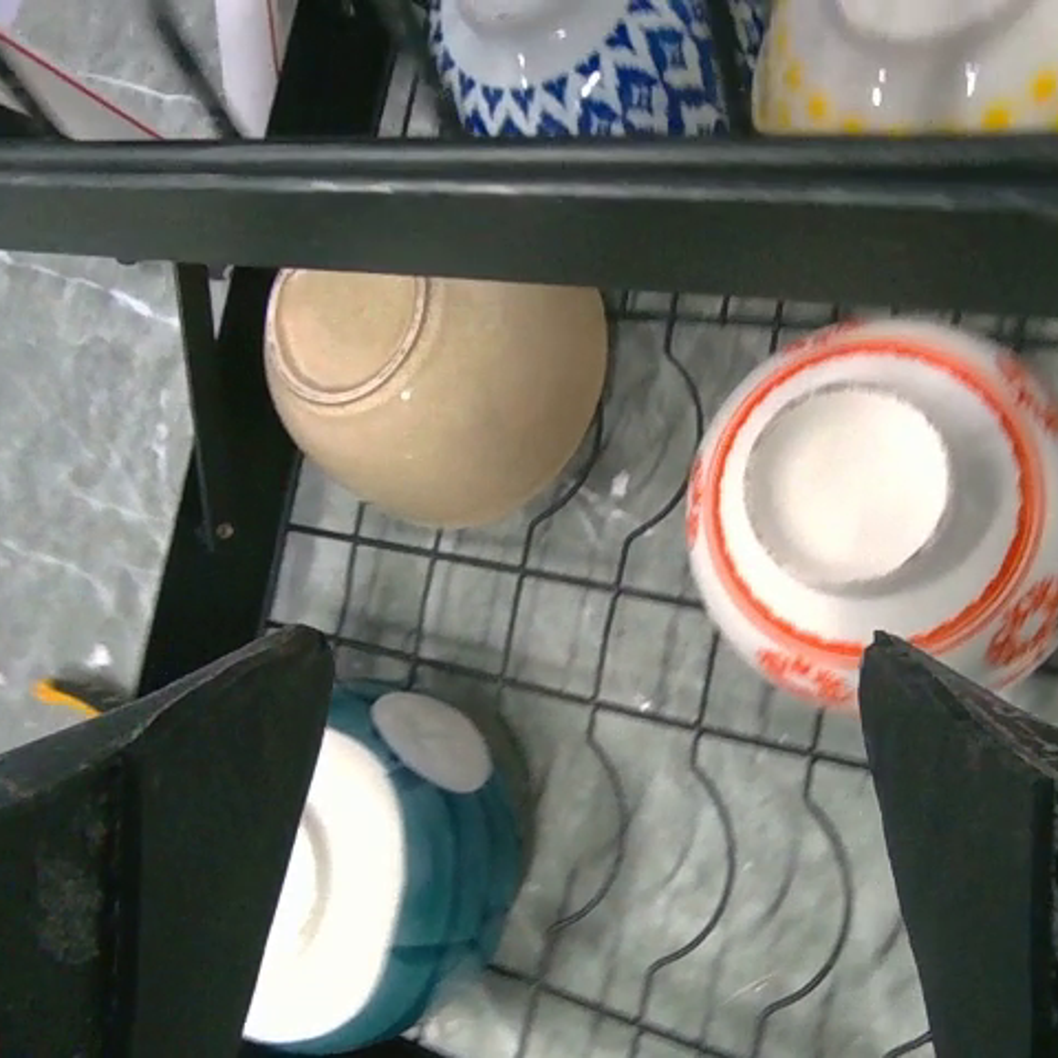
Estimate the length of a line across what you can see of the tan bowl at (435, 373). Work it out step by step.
Actual size ≈ 9.9 cm
Edge pixels: (272, 391), (593, 412)
Size in pixels = √((593 − 272)² + (412 − 391)²) = 322 px
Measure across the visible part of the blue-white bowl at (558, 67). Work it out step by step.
Actual size ≈ 8.9 cm
Edge pixels: (437, 68), (715, 68)
Size in pixels = 715 − 437 = 278 px
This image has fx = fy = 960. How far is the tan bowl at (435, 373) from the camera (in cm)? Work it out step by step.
Distance from the camera = focal length × actual size / size in pixels = 960 × 9.9 / 322 = 29.5 cm
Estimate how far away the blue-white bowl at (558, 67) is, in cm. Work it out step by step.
Distance from the camera = focal length × actual size / size in pixels = 960 × 8.9 / 278 = 30.7 cm
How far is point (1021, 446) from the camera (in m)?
0.22
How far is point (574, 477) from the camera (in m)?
0.34
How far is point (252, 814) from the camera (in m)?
0.12
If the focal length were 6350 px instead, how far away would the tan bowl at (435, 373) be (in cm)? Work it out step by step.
Distance from the camera = focal length × actual size / size in pixels = 6350 × 9.9 / 322 = 195.2 cm
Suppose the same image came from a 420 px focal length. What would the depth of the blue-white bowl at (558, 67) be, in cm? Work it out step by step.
Distance from the camera = focal length × actual size / size in pixels = 420 × 8.9 / 278 = 13.4 cm
